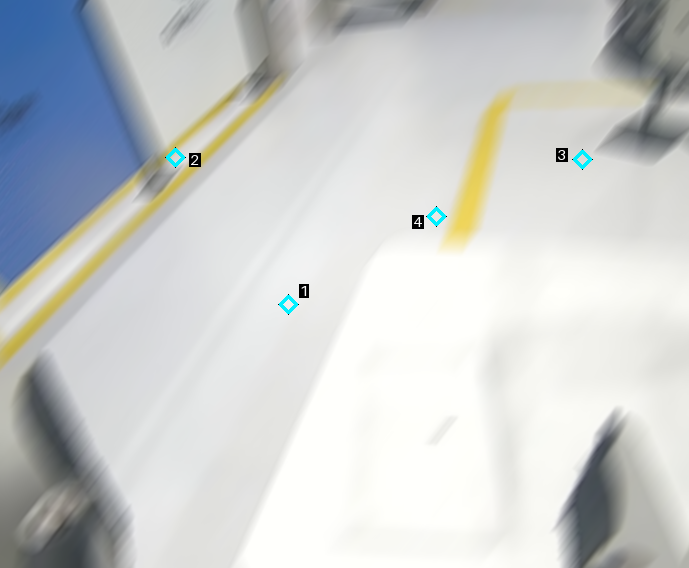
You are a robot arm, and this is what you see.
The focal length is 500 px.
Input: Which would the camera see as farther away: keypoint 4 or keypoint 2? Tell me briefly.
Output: That would be keypoint 2.
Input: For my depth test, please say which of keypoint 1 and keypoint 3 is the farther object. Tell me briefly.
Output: It would be keypoint 3.
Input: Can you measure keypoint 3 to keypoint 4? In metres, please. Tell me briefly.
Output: Roughly 0.74 m.
